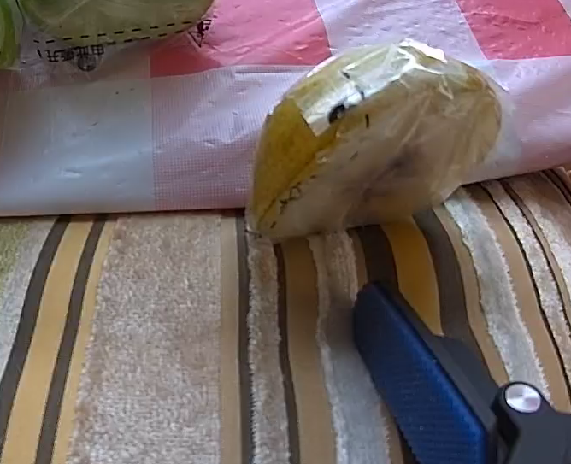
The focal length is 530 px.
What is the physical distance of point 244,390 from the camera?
10.0cm

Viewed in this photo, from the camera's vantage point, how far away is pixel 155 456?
0.088 m

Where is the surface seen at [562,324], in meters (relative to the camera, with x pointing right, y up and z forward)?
(0.079, -0.028, 0.132)

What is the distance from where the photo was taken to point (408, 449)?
9.8cm

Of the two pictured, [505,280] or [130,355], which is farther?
[505,280]

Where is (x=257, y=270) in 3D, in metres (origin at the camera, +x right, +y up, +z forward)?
(-0.006, -0.009, 0.123)

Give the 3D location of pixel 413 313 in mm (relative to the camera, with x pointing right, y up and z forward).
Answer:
(27, -17, 108)

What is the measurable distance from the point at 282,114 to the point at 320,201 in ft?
0.070

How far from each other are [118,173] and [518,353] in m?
0.114

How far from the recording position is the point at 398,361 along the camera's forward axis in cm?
10.1

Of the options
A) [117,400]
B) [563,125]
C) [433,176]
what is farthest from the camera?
[563,125]

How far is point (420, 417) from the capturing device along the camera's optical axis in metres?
0.092

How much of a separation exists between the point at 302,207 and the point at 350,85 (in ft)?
0.100

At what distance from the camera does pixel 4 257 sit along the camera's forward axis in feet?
0.374

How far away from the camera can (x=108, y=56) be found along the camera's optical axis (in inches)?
5.72

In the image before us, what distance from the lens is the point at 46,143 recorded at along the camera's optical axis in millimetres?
134

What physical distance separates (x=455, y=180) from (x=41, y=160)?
0.109 m

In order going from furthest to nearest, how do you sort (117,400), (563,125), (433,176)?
(563,125) > (433,176) > (117,400)

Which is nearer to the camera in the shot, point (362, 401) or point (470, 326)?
point (362, 401)

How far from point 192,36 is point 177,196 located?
5.5 cm

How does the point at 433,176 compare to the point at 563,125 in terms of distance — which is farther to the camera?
the point at 563,125

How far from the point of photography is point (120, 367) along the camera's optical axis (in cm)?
9.8
